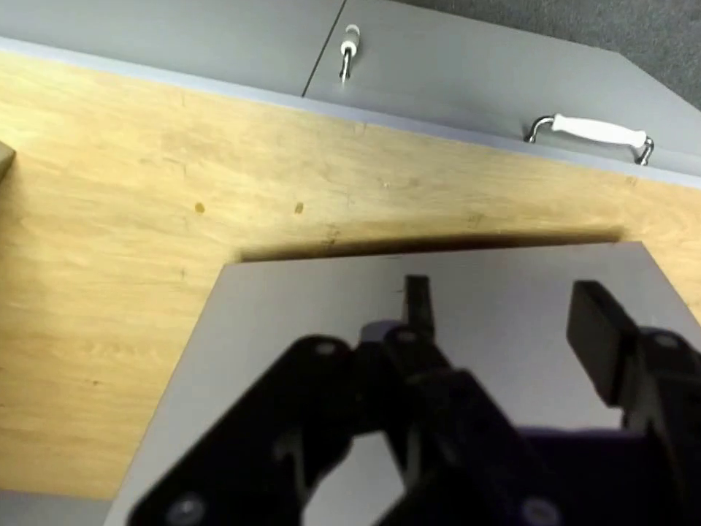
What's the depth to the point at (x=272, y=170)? 510 millimetres
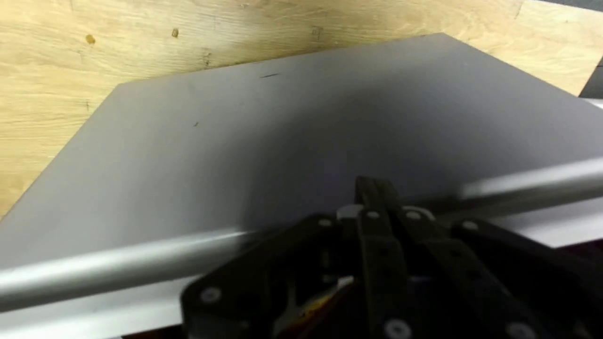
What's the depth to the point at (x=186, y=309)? 82 millimetres
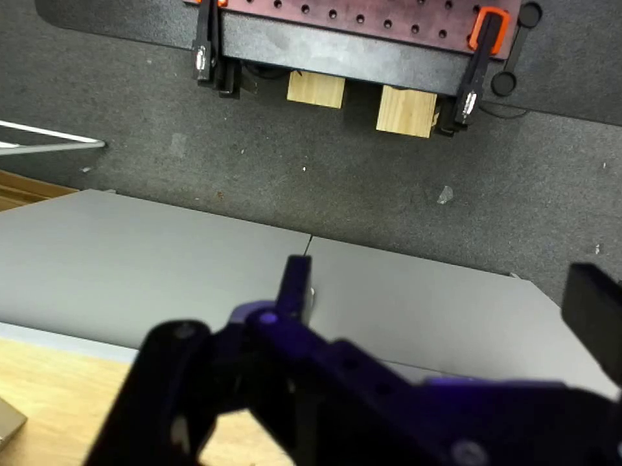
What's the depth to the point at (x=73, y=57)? 1382 millimetres
